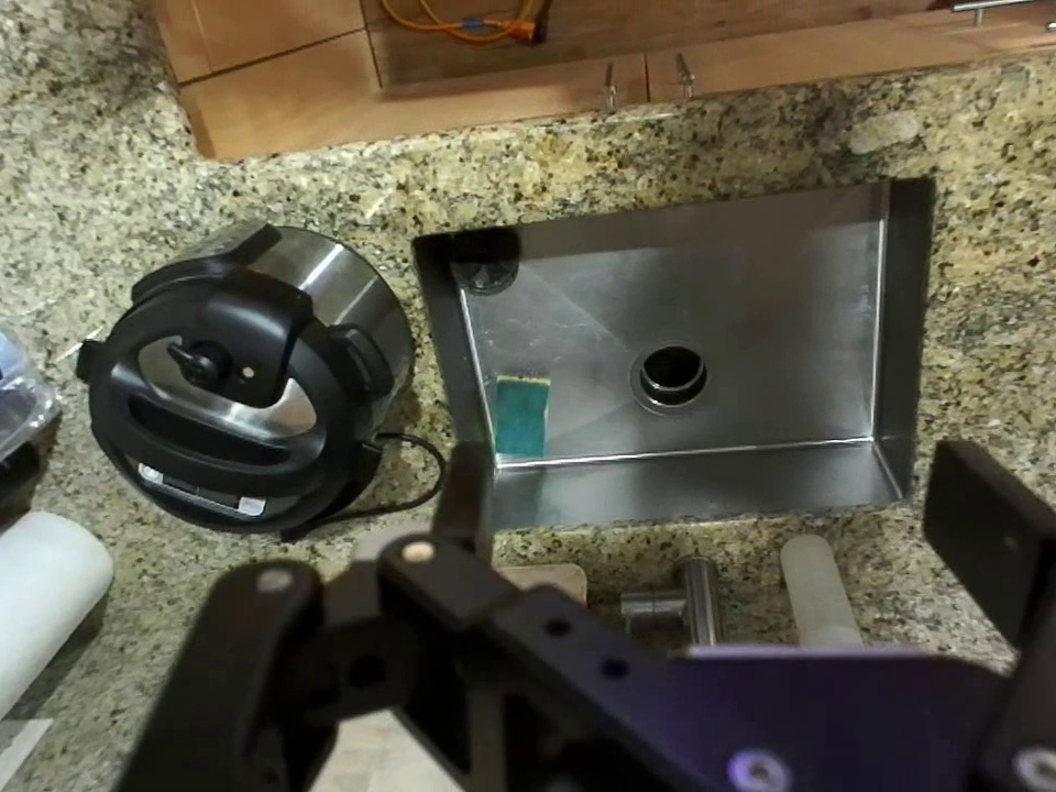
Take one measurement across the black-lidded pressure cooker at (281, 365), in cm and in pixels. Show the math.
Physical size ~ 28.3 cm
Edges: (123, 478), (388, 289)
Apparent size = sqrt((388 - 123)**2 + (478 - 289)**2) = 325 px
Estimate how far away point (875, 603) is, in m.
1.024
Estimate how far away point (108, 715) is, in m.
0.991
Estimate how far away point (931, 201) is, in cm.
78.3
